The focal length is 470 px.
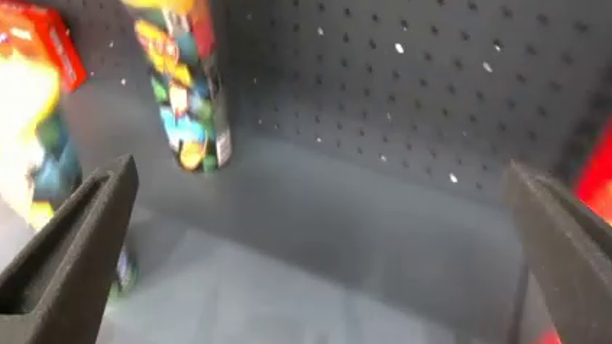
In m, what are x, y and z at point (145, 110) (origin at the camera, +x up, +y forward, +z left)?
(0.082, 0.625, 0.215)

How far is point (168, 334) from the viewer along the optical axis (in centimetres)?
39.7

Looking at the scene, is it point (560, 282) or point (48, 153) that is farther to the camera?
point (48, 153)

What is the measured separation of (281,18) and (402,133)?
0.550 feet

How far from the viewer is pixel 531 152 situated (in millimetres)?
443

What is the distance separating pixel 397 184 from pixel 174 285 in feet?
0.85

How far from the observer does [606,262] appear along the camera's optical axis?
8.9 cm

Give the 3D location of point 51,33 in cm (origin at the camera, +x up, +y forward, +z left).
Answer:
(17.1, 57.5, 31.6)

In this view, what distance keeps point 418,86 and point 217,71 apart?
0.19 metres

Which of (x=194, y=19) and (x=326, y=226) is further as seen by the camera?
(x=326, y=226)

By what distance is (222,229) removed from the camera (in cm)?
47.8

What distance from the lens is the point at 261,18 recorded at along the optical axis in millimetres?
471

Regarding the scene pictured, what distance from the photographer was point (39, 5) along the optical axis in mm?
589

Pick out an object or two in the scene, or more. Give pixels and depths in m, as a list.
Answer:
- chip can (175,58): 0.407 m

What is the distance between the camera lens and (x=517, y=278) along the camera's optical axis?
44.4 cm

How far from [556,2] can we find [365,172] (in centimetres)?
25.0

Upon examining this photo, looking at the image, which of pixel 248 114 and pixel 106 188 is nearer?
pixel 106 188

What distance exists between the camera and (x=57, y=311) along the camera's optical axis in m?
0.08
